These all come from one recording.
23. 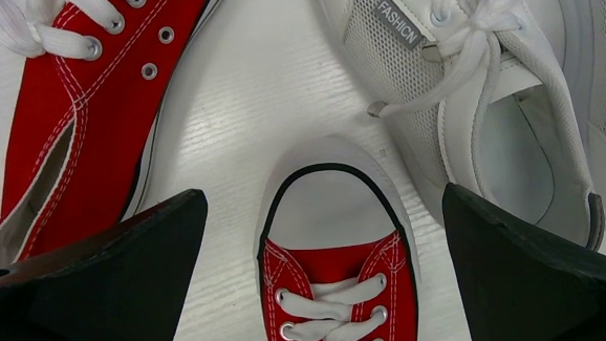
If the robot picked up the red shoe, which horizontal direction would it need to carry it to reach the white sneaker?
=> Right
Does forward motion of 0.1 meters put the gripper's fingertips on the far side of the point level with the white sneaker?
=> Yep
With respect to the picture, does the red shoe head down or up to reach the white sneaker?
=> Up
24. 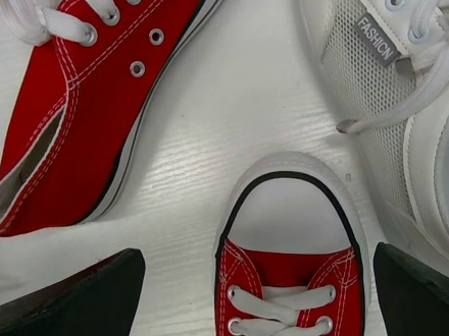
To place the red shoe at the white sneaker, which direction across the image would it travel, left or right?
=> Right
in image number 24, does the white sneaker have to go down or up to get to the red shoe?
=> Down
